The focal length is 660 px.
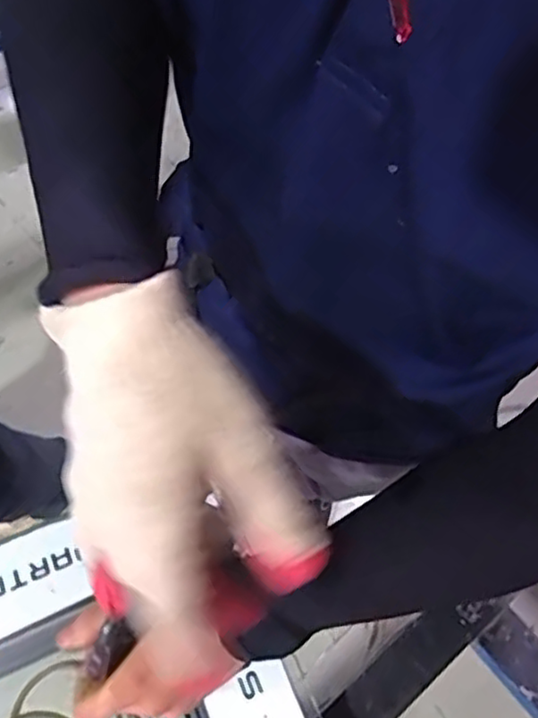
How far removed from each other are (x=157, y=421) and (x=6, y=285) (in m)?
1.42

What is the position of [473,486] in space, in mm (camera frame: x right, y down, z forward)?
(116, 72, 379)

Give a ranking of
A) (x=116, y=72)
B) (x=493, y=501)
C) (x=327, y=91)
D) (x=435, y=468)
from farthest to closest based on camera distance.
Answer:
1. (x=435, y=468)
2. (x=493, y=501)
3. (x=116, y=72)
4. (x=327, y=91)

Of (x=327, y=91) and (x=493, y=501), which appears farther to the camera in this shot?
(x=493, y=501)

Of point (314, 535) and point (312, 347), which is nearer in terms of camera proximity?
point (314, 535)

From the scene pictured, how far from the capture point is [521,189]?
232 mm

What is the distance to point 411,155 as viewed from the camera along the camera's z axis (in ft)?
0.82

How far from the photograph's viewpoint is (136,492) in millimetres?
268

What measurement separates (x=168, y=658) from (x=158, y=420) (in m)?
0.22

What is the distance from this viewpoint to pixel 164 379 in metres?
0.27

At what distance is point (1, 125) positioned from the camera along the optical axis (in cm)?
177.2

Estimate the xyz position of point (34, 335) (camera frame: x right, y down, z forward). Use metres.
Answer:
(-0.541, -0.055, 1.519)

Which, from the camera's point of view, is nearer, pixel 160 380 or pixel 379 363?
pixel 160 380

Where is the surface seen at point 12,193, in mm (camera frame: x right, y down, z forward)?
(-655, -424, 1670)

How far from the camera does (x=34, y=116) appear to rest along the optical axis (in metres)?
0.33

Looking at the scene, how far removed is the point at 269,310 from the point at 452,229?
17.6cm

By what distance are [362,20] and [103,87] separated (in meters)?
0.16

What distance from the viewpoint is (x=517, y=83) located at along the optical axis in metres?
0.21

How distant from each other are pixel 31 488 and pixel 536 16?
97.0 centimetres

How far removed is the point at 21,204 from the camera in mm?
1638

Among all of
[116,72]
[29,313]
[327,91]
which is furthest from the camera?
[29,313]

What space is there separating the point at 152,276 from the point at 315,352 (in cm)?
18.3

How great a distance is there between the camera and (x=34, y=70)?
1.081 feet
